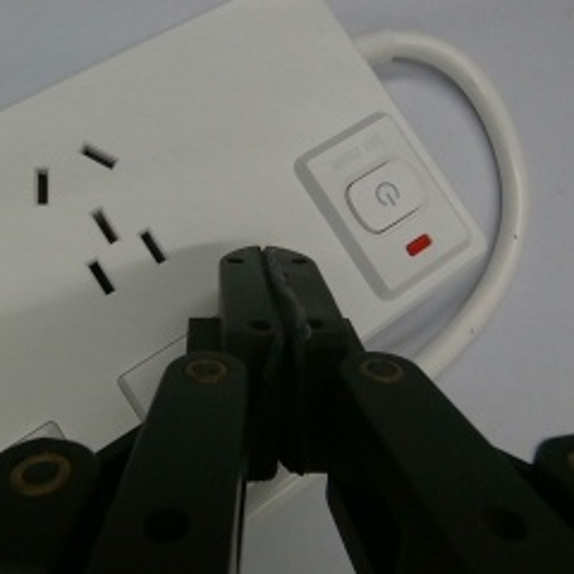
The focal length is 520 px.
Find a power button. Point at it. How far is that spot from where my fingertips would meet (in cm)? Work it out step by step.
Where the fingertips would meet: pixel (273, 296), depth ≈ 11.2 cm
Power button: pixel (383, 192), depth ≈ 11.9 cm
Ahead = object depth - fingertip depth = 11.9 - 11.2 = 0.7 cm
Right of the fingertips ≈ 2.6 cm
Down from the fingertips ≈ -2.4 cm
Distance = sqrt(ahead^2 + right^2 + down^2) = sqrt(0.7^2 + 2.6^2 + (-2.4)^2) = 3.6 cm
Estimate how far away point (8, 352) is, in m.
0.104
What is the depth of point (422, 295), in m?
0.120
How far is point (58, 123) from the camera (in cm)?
11.3
